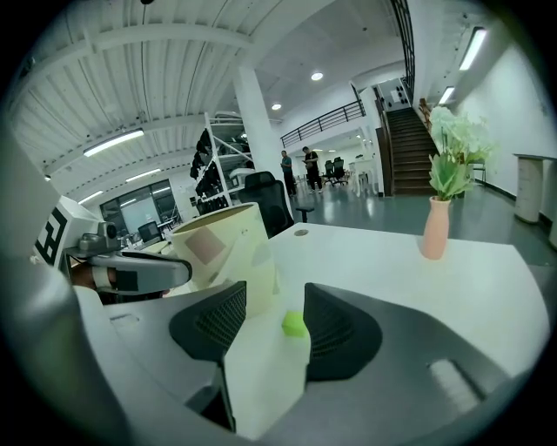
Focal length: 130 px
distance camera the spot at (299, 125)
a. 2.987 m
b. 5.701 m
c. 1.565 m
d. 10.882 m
b. 5.701 m

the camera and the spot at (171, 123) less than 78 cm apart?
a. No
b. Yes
a. No

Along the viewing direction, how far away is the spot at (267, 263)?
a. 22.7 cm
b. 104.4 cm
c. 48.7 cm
a. 22.7 cm

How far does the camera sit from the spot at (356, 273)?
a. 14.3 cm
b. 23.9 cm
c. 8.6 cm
b. 23.9 cm

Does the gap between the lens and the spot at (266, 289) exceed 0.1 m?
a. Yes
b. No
a. Yes

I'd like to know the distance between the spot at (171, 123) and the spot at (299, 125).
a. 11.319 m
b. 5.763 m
b. 5.763 m

